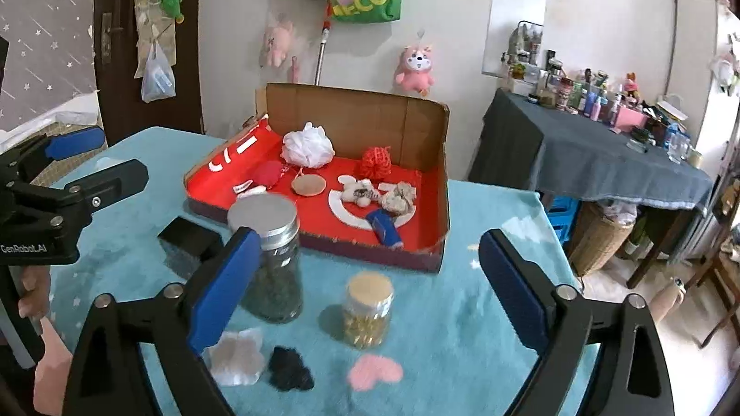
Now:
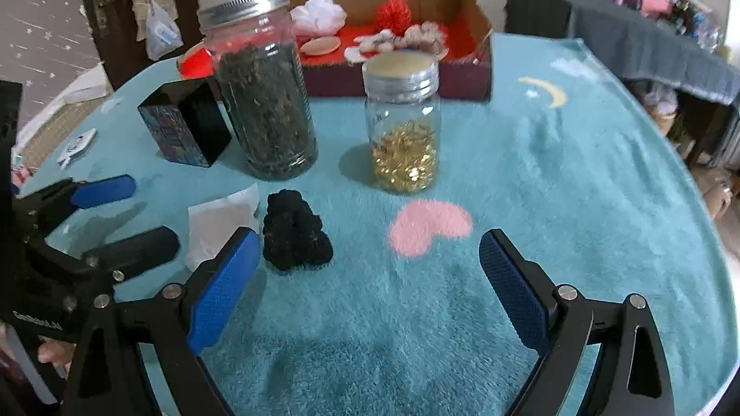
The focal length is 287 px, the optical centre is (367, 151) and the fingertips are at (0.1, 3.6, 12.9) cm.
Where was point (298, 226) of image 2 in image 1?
[296, 374]
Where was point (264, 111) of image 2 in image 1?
[273, 292]
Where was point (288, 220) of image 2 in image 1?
[290, 371]
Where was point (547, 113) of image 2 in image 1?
[481, 286]
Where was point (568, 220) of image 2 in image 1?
[469, 377]
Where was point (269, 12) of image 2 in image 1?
[287, 243]
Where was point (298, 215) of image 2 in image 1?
[296, 368]
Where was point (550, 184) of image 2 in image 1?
[463, 351]
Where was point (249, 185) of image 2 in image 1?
[252, 323]
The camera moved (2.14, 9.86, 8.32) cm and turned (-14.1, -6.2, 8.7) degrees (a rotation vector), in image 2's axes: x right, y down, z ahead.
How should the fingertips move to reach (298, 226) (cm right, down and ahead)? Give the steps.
In image 1: (296, 374)
Lens distortion: too large to triangulate
Depth ≈ 13.3 cm
Right of the camera ≈ -3.4 cm
Down from the camera ≈ 3.7 cm
Offset = (right, down, depth) - fingertips = (-3.4, 3.7, 13.3) - (0.1, 3.6, 12.9) = (-3.5, 0.1, 0.4) cm
Would the fingertips close on that exact spot? maybe
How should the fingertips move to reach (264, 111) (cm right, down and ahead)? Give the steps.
In image 1: (273, 292)
Lens distortion: too large to triangulate
Depth ≈ 16.6 cm
Right of the camera ≈ -6.4 cm
Down from the camera ≈ -2.5 cm
Offset = (right, down, depth) - fingertips = (-6.4, -2.5, 16.6) - (0.1, 3.6, 12.9) = (-6.5, -6.1, 3.7) cm
Would the fingertips close on that exact spot? no
